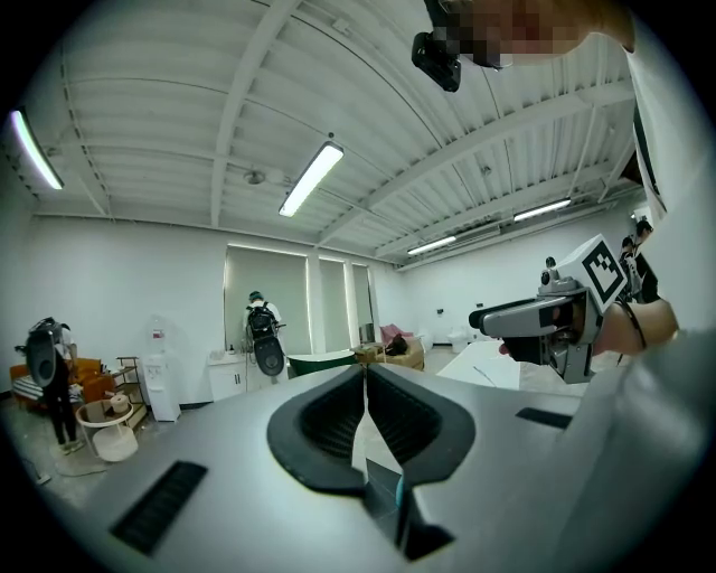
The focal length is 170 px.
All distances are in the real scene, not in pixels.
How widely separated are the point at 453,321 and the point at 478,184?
3.588m

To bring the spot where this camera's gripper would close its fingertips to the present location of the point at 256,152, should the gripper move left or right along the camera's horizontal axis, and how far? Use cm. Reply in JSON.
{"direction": "left", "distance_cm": 104.1}

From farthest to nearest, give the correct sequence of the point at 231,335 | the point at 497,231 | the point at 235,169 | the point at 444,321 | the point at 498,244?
1. the point at 444,321
2. the point at 498,244
3. the point at 497,231
4. the point at 231,335
5. the point at 235,169

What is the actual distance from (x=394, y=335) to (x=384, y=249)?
2.251 meters

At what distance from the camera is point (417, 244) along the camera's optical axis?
4.111 meters

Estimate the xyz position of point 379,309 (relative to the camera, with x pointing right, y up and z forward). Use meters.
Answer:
(0.560, -0.697, 4.532)

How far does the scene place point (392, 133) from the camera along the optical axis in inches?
51.31

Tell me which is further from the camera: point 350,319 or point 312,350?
point 350,319

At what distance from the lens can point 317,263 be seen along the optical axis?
3510 mm

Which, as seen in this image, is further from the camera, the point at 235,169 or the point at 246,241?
the point at 246,241

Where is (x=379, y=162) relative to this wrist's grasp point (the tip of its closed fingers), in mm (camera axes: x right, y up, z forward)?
(228, 1447, 1578)

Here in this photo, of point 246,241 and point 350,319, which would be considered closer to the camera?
point 246,241

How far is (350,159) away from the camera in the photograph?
5.262ft

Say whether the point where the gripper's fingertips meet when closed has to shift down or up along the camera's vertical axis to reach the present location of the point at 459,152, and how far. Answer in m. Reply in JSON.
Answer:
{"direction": "up", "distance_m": 1.422}

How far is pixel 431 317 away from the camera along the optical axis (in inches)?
189.55

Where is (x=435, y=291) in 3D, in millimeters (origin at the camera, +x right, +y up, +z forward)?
(2275, -227, 4759)

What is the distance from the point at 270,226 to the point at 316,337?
2.207 m

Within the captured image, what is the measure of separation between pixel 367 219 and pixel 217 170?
7.736 ft

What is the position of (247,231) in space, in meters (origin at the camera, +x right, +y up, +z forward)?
(-1.805, 0.858, 2.380)

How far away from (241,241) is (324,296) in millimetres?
1940

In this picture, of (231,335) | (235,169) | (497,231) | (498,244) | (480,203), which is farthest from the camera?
(498,244)

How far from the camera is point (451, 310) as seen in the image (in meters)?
4.414

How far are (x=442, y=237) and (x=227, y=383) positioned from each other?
14.963ft

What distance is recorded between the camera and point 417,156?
5.225ft

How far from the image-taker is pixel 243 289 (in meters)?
2.482

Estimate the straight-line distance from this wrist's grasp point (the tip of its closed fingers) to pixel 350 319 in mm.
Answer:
3842

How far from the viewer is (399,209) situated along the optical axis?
8.870ft
